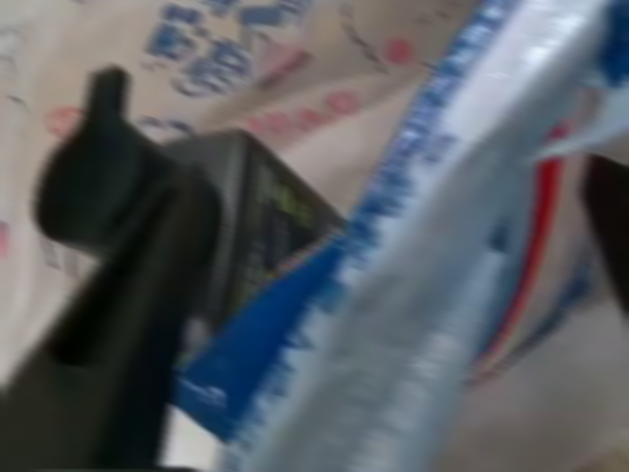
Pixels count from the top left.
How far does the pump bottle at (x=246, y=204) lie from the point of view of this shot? 15.2 centimetres
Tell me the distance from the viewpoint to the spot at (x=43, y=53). 23.7 centimetres
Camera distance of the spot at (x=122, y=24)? 24.6 centimetres
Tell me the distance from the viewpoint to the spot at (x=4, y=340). 24.5 centimetres
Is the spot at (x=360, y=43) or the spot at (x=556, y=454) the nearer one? the spot at (x=556, y=454)
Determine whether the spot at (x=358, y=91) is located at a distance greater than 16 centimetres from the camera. yes
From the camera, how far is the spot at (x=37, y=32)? 22.8 centimetres
